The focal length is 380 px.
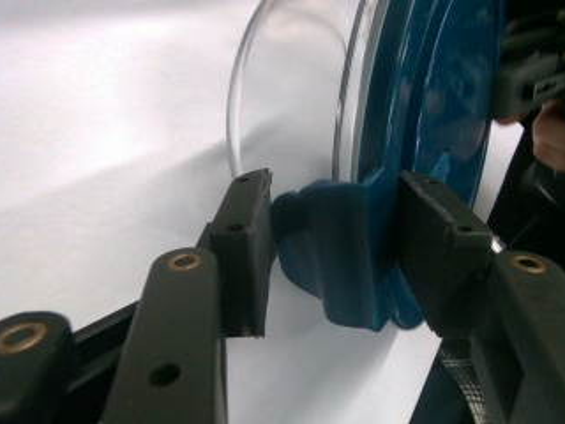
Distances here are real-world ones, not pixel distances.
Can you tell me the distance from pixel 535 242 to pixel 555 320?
0.403m

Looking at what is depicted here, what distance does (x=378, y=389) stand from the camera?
176 millimetres

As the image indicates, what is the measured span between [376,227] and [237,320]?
0.142 feet

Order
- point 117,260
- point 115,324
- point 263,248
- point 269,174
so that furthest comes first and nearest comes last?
point 117,260, point 269,174, point 263,248, point 115,324

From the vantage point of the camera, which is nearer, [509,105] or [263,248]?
[263,248]

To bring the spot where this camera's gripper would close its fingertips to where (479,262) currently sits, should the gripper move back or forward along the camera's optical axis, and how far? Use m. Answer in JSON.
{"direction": "back", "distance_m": 0.034}

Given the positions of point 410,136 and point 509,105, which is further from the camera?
point 509,105

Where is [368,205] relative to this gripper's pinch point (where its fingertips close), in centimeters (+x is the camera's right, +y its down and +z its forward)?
(0.4, -0.8, -1.5)

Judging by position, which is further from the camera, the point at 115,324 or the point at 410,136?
the point at 410,136

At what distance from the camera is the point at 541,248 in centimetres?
38.9

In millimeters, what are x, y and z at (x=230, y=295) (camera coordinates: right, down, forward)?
(-11, 18, 84)

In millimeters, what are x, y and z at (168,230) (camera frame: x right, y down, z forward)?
(-44, 7, 153)

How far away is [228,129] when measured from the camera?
0.194 metres

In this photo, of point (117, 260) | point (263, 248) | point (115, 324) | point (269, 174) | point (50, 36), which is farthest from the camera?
point (50, 36)

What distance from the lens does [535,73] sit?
0.567 ft

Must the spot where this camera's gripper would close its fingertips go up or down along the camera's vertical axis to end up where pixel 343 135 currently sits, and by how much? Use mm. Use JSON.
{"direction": "up", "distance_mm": 29}

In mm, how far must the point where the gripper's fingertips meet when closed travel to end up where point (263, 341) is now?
67

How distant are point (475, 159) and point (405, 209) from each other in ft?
0.347

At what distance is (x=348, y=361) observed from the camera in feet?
0.567

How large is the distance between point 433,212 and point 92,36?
167mm

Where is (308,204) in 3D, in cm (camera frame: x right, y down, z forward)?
(0.7, -0.2, 10.3)

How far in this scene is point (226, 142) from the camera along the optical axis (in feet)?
0.626

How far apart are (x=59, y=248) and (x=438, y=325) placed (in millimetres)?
118

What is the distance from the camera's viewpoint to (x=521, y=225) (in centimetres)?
39.7

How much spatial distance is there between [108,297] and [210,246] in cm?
6.8

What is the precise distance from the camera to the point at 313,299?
0.581ft

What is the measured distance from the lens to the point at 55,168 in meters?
0.139
